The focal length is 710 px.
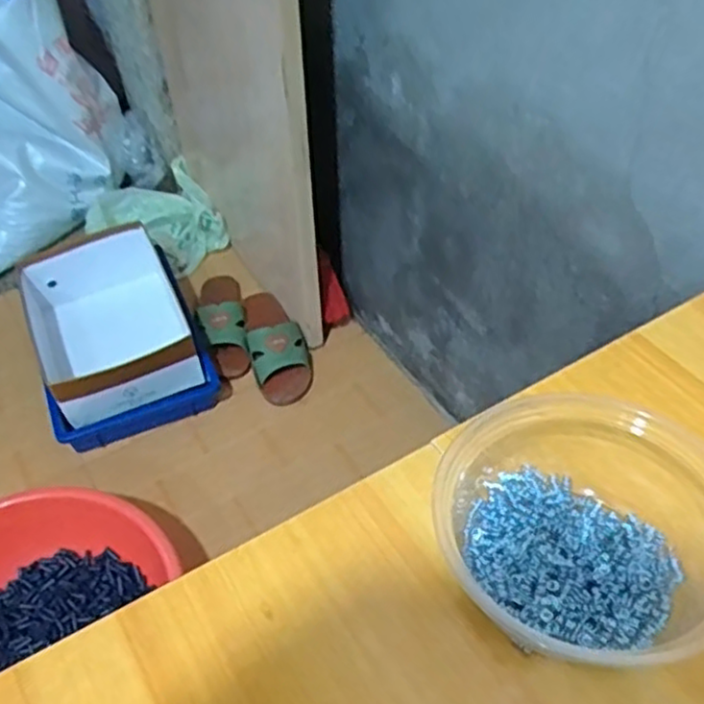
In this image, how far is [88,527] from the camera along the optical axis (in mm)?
862

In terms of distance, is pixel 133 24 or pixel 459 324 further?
pixel 133 24

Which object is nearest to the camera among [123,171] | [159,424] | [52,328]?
[159,424]

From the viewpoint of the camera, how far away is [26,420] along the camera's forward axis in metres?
1.029

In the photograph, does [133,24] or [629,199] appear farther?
[133,24]

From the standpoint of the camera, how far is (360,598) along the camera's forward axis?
354 mm

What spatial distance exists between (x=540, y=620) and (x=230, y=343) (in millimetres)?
832

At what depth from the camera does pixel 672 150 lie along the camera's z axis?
1.899ft

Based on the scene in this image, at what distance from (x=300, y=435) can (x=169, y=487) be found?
207 mm

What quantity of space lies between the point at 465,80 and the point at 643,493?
0.478 m

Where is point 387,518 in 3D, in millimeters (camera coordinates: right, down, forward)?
(19, 92, 386)

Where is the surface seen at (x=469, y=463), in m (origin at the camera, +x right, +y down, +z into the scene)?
(0.063, 0.062, 0.391)

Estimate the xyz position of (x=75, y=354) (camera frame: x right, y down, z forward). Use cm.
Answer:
(-46.4, 0.5, 116.4)

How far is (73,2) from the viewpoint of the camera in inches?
54.01

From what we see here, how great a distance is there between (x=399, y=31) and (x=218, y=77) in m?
0.362

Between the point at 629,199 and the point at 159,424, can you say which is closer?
the point at 629,199

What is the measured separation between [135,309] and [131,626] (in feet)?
3.003

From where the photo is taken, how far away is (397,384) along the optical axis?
1111mm

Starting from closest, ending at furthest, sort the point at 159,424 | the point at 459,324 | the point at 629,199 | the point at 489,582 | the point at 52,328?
the point at 489,582 < the point at 629,199 < the point at 459,324 < the point at 159,424 < the point at 52,328

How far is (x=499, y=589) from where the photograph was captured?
33.5 cm

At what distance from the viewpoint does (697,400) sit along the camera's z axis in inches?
17.68

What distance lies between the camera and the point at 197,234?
4.113 ft

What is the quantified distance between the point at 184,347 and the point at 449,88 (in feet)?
1.564
